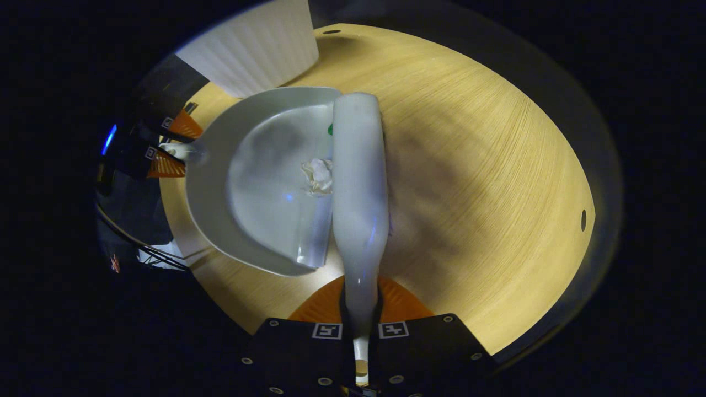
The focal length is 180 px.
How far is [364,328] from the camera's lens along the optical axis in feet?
0.305

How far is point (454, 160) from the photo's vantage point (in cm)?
17.2

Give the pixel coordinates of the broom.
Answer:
(358, 182)

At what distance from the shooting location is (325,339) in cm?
6.1

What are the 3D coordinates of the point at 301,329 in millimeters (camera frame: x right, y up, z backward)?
(-22, -60, -67)

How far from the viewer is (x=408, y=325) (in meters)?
0.068

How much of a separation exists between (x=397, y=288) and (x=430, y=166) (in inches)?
5.65

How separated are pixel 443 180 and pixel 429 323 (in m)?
0.163

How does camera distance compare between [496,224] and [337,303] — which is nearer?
[337,303]

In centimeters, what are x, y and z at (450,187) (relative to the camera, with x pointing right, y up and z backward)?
(11.1, 3.6, -17.4)

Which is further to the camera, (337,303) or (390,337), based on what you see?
(337,303)

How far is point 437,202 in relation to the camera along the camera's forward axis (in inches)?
6.94

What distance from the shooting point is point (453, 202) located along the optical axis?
0.174 meters

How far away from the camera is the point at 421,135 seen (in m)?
0.175

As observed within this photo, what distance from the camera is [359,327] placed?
0.093 m

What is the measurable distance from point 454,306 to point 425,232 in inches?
4.97

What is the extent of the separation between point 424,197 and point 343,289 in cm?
13.1
